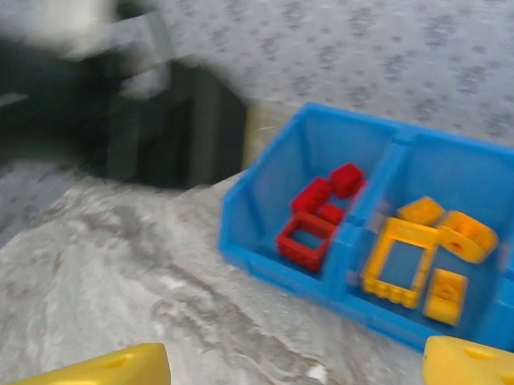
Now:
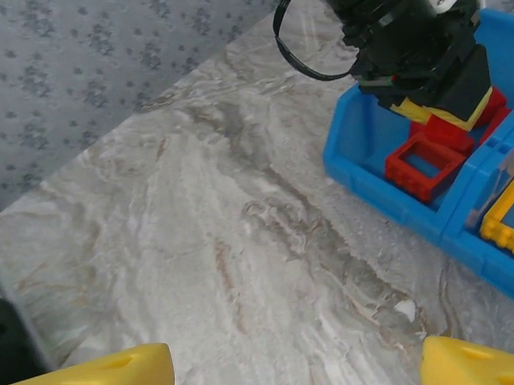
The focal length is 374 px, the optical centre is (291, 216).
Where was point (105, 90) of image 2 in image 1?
out of view
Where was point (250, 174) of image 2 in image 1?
[155, 273]
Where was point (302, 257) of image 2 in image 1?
[216, 346]
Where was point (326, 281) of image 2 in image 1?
[242, 364]
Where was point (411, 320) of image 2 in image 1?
[324, 383]
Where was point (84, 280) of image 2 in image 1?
out of view
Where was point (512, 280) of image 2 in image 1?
[393, 328]
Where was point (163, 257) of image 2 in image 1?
hidden
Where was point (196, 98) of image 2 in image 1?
[89, 206]
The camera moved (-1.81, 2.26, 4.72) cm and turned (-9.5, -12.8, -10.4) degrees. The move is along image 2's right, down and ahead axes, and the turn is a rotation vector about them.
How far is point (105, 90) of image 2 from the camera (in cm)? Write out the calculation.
In image 1: out of view, so can't triangulate
Estimated depth ≈ 62.3 cm
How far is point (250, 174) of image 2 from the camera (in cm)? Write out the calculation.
In image 1: (155, 273)
Lens distortion: small
Without the rotation = (155, 273) rotated by (9.5, 12.8, 10.4) degrees = (242, 193)
Disparity in y = 193 − 174 = 19 px
Pixels from centre = 193 − 216 = -23 px
Depth = (focal length × move down − pixels from centre × move ahead) / disparity = (374 × 2.26 − (-23) × 4.72) / 19 = (845.24 − (-108.56)) / 19 = 953.8 / 19 = 50.2 cm
